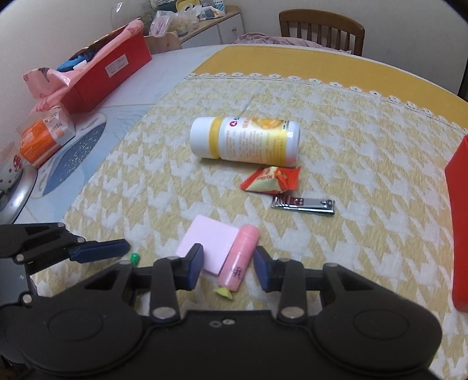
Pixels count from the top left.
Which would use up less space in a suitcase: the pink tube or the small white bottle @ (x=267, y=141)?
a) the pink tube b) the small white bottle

a) the pink tube

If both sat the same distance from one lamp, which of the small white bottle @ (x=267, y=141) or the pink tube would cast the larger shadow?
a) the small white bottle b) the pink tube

a) the small white bottle

